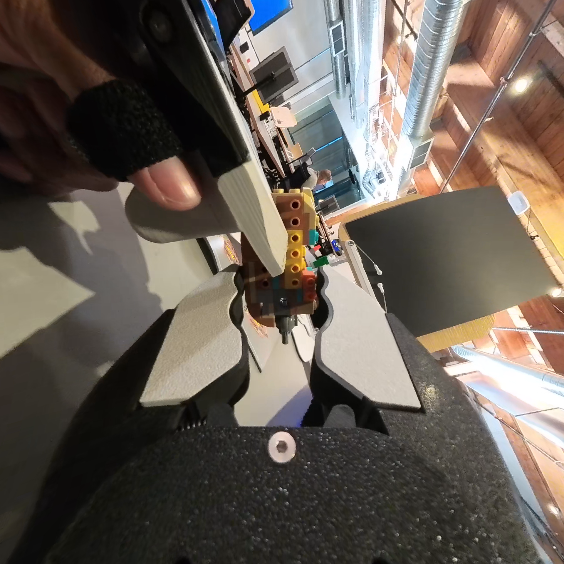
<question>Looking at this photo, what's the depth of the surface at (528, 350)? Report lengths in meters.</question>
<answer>around 4.0 m</answer>
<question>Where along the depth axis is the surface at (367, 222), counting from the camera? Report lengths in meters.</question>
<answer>around 0.6 m</answer>
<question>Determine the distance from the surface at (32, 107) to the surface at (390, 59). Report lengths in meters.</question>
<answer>around 6.1 m</answer>
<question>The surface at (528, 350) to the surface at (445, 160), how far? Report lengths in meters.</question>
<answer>around 3.5 m</answer>
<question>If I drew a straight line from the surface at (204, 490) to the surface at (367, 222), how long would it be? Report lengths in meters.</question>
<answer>around 0.6 m</answer>
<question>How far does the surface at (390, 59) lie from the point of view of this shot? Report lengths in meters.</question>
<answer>around 4.3 m</answer>
